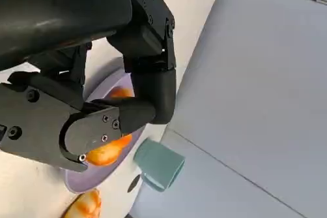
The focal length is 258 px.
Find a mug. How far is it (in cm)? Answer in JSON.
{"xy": [158, 162], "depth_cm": 51.2}
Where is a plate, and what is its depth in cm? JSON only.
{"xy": [90, 176], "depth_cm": 36.8}
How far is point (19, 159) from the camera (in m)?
0.252
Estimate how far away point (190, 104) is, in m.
0.589
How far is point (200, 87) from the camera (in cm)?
56.7
